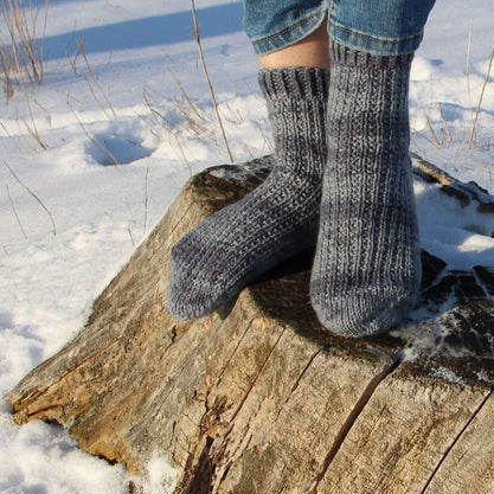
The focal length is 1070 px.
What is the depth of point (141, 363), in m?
1.362
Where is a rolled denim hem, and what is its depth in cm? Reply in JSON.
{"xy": [373, 42], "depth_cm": 118.1}
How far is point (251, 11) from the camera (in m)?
1.297
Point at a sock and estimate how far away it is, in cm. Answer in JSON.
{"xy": [367, 199], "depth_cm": 123.7}
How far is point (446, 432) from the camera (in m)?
1.101
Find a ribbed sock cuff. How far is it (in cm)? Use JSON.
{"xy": [366, 58], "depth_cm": 119.8}
